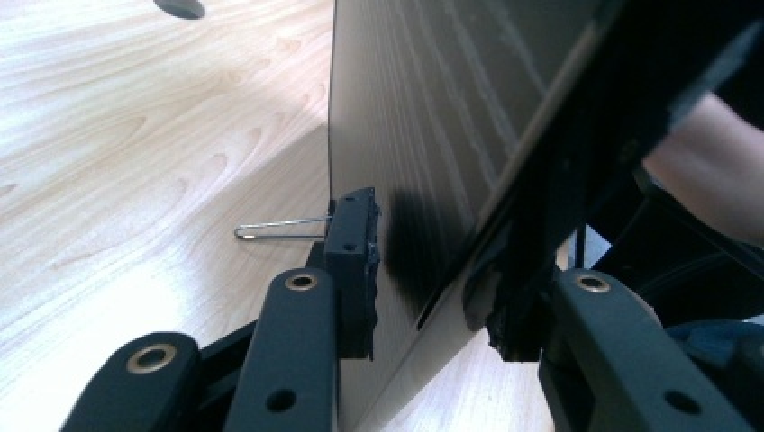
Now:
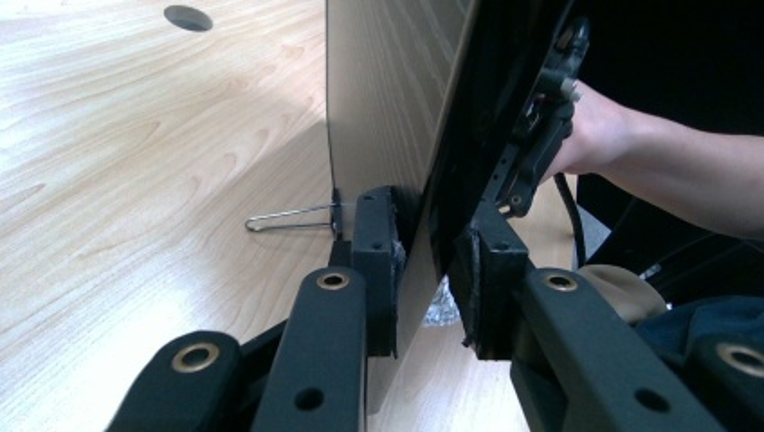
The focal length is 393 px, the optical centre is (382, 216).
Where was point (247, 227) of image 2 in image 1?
[237, 235]
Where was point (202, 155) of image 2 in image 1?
[190, 155]
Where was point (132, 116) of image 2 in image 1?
[115, 110]
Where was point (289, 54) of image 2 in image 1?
[285, 48]
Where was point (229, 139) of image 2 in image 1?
[220, 138]
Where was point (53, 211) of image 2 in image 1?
[24, 215]
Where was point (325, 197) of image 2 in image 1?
[318, 204]
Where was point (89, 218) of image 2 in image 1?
[65, 223]
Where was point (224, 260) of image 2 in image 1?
[211, 270]
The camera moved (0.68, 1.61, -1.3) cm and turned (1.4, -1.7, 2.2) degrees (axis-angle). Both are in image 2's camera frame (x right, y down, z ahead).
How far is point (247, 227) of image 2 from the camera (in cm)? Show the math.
Match in image 1: (237, 235)
Lens distortion: small
With the camera's turn undone = (237, 235) rotated by (-1.4, 1.7, -2.2) degrees = (251, 250)
Shift in y = 250 - 227 = 23 px
Pixels from centre = 250 - 216 = 34 px
Depth = (focal length × move down - pixels from centre × move ahead) / shift = (393 × 1.61 - 34 × (-1.3)) / 23 = (632.73 - (-44.2)) / 23 = 676.93 / 23 = 29.4 cm
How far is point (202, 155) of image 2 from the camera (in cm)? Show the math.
Match in image 1: (190, 155)
Lens distortion: small
With the camera's turn undone = (190, 155) rotated by (-1.4, 1.7, -2.2) degrees = (203, 173)
Shift in y = 173 - 155 = 18 px
Pixels from centre = 173 - 216 = -43 px
Depth = (focal length × move down - pixels from centre × move ahead) / shift = (393 × 1.61 - (-43) × (-1.3)) / 18 = (632.73 - 55.9) / 18 = 576.83 / 18 = 32.0 cm
